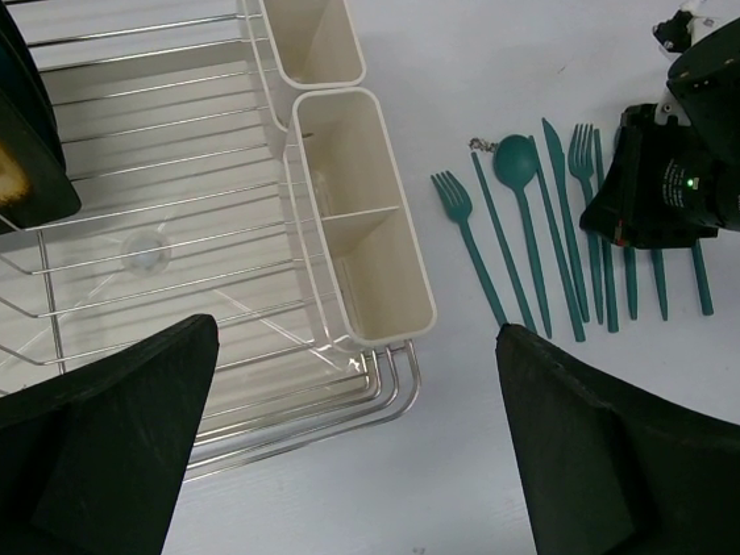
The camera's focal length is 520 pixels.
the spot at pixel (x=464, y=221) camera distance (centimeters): 43.8
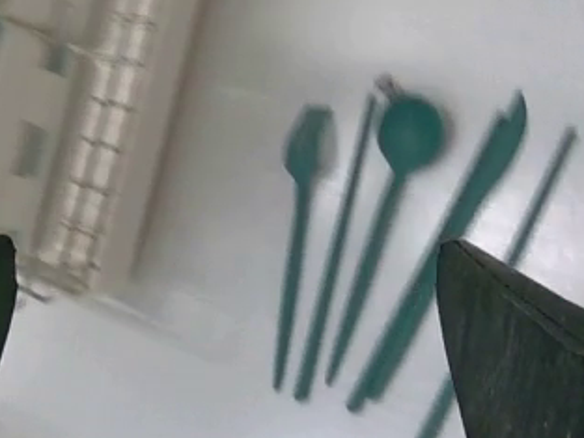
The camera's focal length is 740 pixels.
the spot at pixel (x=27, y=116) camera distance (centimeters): 38.6
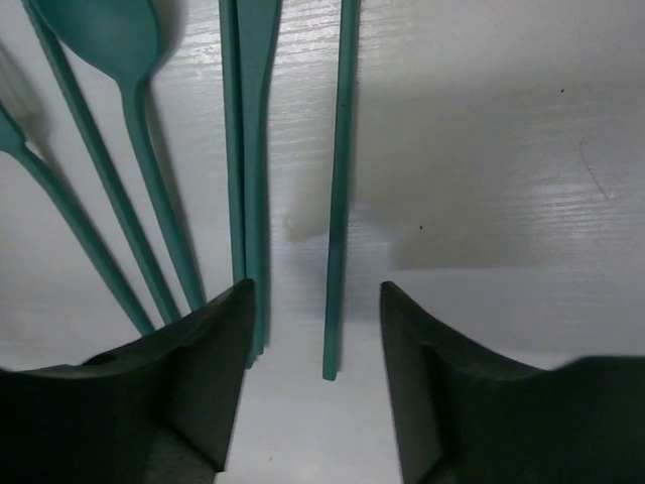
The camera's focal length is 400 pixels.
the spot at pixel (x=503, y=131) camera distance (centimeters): 12.4
